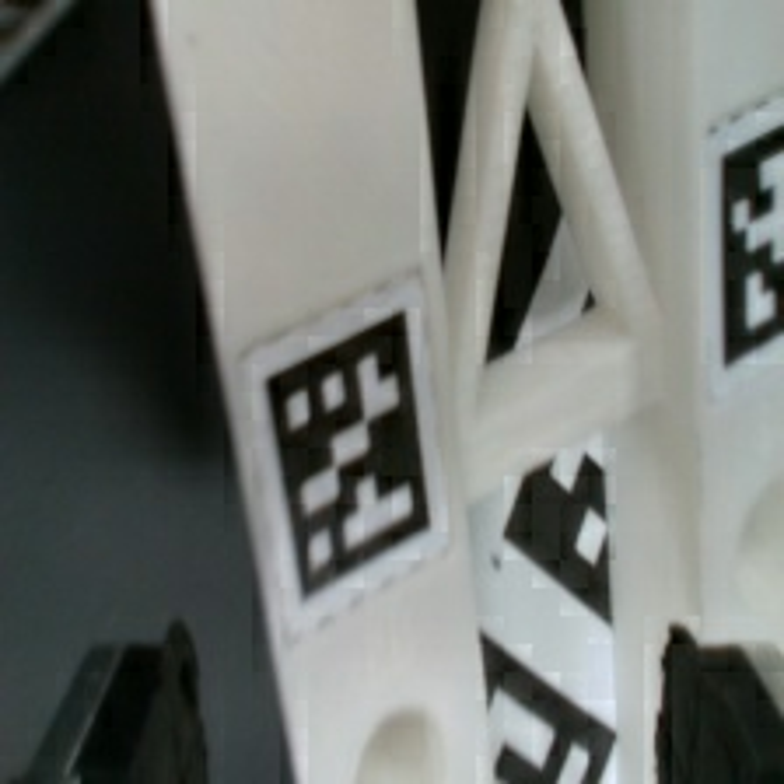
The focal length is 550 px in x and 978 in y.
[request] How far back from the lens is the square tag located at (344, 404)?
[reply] about 7.6 cm
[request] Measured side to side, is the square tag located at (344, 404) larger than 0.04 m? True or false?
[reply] false
